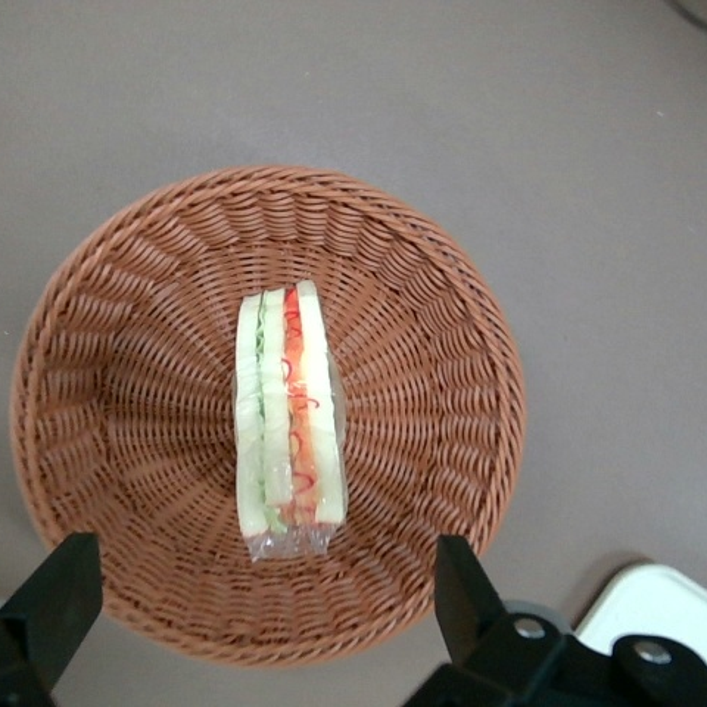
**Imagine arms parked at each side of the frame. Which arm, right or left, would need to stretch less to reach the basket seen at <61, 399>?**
left

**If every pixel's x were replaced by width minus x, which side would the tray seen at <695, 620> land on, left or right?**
left

